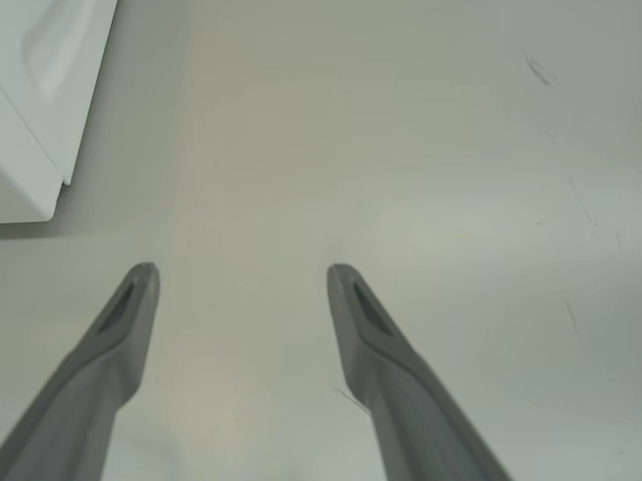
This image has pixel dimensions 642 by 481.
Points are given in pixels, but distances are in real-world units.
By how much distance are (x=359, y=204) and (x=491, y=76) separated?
0.752 ft

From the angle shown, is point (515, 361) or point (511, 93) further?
point (511, 93)

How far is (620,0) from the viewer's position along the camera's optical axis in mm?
610

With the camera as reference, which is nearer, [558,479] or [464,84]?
[558,479]

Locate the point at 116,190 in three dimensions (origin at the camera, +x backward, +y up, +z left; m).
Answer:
(-0.406, 0.053, 0.206)

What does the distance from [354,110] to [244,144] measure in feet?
0.401

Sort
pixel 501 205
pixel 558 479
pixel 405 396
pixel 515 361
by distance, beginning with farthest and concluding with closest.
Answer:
pixel 501 205 > pixel 515 361 > pixel 558 479 > pixel 405 396

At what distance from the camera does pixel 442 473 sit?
0.223ft

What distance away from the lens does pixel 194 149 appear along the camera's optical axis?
0.442 m

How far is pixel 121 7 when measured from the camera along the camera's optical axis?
1.961 feet

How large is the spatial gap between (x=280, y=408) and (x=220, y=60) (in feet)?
1.377

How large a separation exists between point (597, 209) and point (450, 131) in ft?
0.469

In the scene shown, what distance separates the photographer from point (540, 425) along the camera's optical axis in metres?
0.313

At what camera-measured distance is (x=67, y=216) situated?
0.383 m

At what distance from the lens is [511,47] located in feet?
1.800

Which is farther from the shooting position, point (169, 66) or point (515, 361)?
point (169, 66)

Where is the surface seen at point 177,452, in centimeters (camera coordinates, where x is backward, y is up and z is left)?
(-27.9, -15.0, 9.9)

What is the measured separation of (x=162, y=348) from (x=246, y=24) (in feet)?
1.469

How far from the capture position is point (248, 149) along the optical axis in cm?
44.6

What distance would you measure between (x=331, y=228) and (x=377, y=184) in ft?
0.218

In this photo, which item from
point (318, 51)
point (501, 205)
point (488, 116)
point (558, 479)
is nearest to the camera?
point (558, 479)

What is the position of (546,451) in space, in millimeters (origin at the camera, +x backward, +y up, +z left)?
(-304, -139, -145)

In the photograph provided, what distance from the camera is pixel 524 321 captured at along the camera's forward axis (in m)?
0.356
